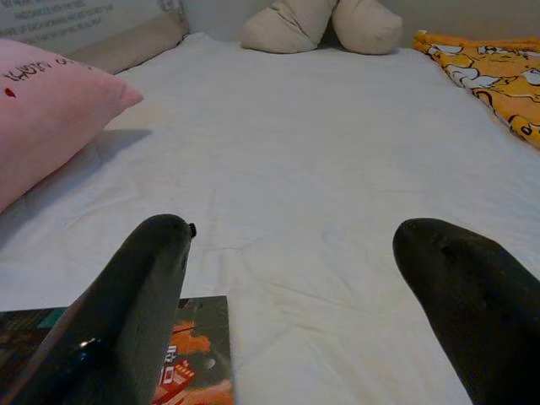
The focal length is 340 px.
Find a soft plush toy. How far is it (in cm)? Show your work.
Pixel: (291, 25)
Edges: (244, 27), (402, 27)
Size in pixels = 402 - 244 = 158 px
Actual size ≈ 45.8 cm
Distance = focal length · actual size / size in pixels = 340 · 45.8 / 158 = 98.6 cm
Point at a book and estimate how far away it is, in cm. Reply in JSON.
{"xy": [196, 375], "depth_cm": 22.0}
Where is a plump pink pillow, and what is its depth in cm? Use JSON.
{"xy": [59, 101], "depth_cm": 37.1}
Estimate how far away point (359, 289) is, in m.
0.29
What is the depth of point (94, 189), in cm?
40.7
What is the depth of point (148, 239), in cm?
8.0
